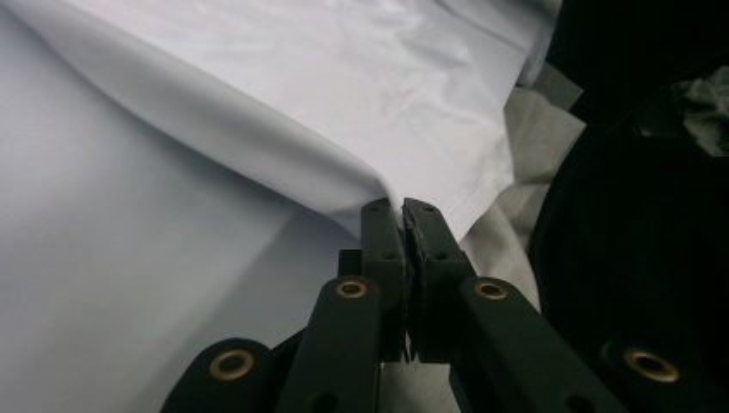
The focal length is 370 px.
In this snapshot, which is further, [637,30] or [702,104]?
[702,104]

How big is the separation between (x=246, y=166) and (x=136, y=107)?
4.0 centimetres

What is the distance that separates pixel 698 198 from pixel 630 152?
0.254 ft

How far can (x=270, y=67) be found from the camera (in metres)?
0.172

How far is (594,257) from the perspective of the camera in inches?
10.08

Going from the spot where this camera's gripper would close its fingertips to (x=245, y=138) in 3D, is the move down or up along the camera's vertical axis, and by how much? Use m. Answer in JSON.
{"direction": "up", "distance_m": 0.029}

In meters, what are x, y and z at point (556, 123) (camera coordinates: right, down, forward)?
(0.192, -0.084, 0.373)

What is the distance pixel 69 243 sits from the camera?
110mm

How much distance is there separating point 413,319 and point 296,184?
6.3 cm

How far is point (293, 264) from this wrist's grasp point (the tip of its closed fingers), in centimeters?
4.2

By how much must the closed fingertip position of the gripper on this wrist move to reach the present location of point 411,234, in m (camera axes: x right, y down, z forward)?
(0.003, 0.000, -0.014)

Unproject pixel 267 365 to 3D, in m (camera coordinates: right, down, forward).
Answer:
(-0.015, 0.024, 0.055)

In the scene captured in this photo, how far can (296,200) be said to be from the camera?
132mm

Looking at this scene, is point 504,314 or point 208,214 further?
point 208,214

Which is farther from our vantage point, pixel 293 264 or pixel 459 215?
pixel 459 215

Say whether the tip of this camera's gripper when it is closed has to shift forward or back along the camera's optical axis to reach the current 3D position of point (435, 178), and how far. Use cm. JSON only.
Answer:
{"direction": "forward", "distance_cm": 6.7}

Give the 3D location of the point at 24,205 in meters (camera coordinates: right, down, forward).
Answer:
(-0.101, 0.000, 0.110)

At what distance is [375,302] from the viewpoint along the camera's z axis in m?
0.069

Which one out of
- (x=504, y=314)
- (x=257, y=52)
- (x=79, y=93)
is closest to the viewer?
(x=504, y=314)

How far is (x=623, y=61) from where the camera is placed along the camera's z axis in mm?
472

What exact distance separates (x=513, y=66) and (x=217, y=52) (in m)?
0.200

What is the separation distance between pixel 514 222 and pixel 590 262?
0.069 meters

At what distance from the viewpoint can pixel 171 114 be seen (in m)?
0.119

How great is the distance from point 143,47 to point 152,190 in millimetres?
45

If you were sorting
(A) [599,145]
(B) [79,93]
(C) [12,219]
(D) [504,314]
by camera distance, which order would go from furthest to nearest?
1. (A) [599,145]
2. (B) [79,93]
3. (C) [12,219]
4. (D) [504,314]

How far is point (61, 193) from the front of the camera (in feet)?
0.377

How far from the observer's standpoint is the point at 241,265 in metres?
0.125
